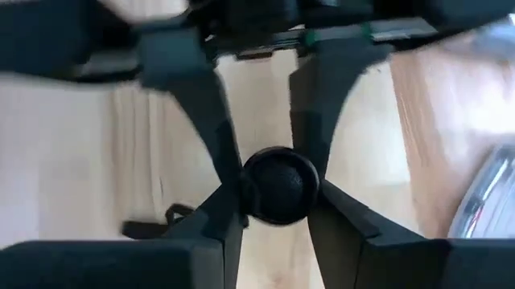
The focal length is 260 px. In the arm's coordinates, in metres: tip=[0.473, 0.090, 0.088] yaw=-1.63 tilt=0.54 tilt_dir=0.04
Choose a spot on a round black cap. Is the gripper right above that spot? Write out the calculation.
Round black cap: at (277, 186)
Going straight down, the gripper lands at: (282, 189)
Offset right in the image: about -0.002 m
Offset up in the image: about 0.001 m
Image right, in the arm's axes = (cos(yaw), sin(yaw)) = (cos(-1.63), sin(-1.63)) = (-0.059, -0.998)
Image up, in the arm's axes = (-sin(yaw), cos(yaw)) = (0.998, -0.059)
Move = offset right * image right + offset up * image up = -0.002 * (-0.059, -0.998) + 0.001 * (0.998, -0.059) = (0.001, 0.002) m
Goal = tip + move = (0.473, 0.090) + (0.001, 0.002) = (0.474, 0.092) m
Distance to move = sqrt(0.001^2 + 0.002^2) = 0.002 m
Lined up (within 0.02 m)? 0.002 < 0.02, so yes
